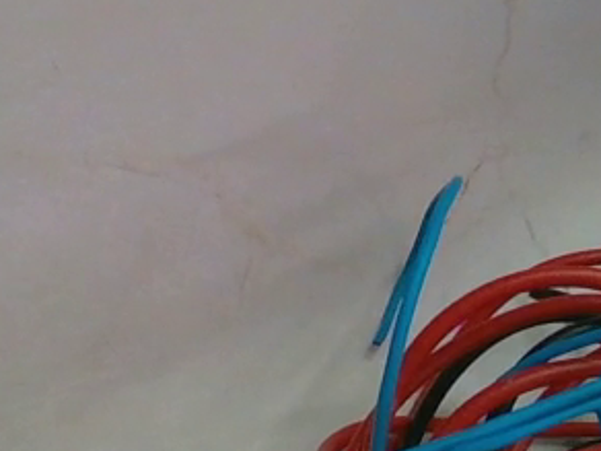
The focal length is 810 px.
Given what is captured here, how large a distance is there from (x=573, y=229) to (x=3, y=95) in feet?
0.45

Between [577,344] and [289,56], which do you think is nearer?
[577,344]

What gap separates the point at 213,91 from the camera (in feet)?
0.53

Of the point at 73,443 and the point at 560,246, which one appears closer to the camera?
the point at 73,443

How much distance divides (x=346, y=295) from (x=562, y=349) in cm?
4.1

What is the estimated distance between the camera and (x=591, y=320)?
0.15 m

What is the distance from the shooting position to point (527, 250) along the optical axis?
0.19 metres

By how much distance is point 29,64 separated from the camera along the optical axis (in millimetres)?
142

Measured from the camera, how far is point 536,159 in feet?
0.66

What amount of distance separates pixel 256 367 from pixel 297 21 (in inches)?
3.03

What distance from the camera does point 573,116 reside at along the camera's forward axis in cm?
21.6

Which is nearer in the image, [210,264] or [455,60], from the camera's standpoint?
[210,264]

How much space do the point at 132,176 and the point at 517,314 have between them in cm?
7.6

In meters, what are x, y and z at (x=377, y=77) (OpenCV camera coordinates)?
(0.017, -0.033, 0.184)

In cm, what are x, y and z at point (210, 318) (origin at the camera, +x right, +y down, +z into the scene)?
(-1.6, 1.7, 14.4)

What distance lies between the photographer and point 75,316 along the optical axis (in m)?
0.13

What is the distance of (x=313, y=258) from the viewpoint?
159mm
